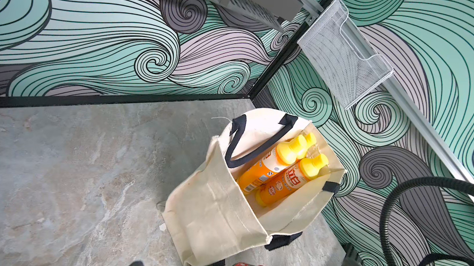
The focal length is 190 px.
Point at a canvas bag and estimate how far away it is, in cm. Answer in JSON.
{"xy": [216, 227], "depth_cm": 29.7}
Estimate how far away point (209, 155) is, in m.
0.280
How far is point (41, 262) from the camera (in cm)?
28.9
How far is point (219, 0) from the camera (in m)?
0.283
